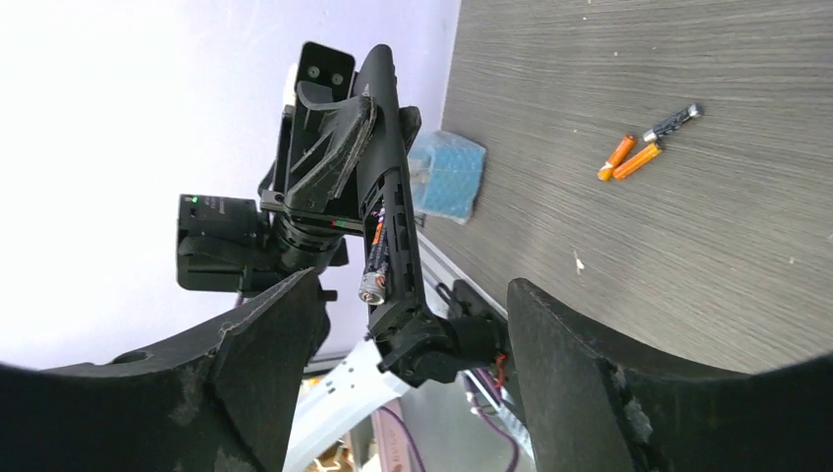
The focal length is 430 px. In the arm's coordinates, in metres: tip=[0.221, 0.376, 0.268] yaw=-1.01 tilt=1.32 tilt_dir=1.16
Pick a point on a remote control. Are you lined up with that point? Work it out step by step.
Remote control: pixel (388, 177)
Spot straight below the gripper: (410, 285)
Offset right in the picture: about -0.029 m
Offset up in the picture: about 0.043 m
Picture right, in the arm's axes = (cos(yaw), sin(yaw)) = (cos(-1.01), sin(-1.01)) = (0.532, -0.847)
Picture up, in the arm's axes = (-sin(yaw), cos(yaw)) = (0.847, 0.532)
Move = offset right * picture right + offset up * picture up = -0.029 * (0.532, -0.847) + 0.043 * (0.847, 0.532) = (0.021, 0.047) m
New position = tip + move = (0.221, 0.376) + (0.021, 0.047) = (0.242, 0.423) m
Length of the move = sqrt(0.021^2 + 0.047^2) = 0.051 m
Lined up (within 0.02 m)? 0.051 >= 0.02, so no
